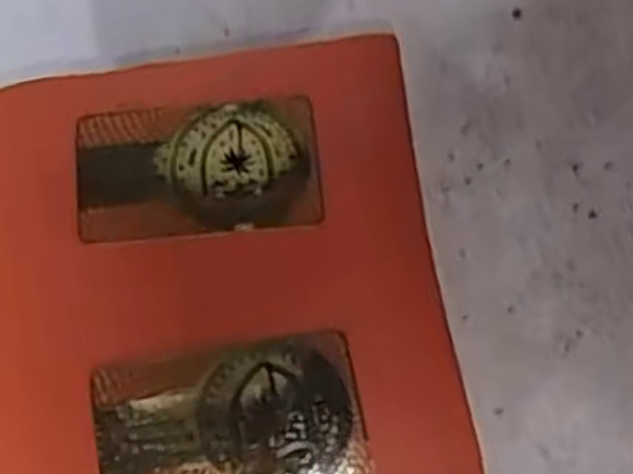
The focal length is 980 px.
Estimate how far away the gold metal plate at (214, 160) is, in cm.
35.1
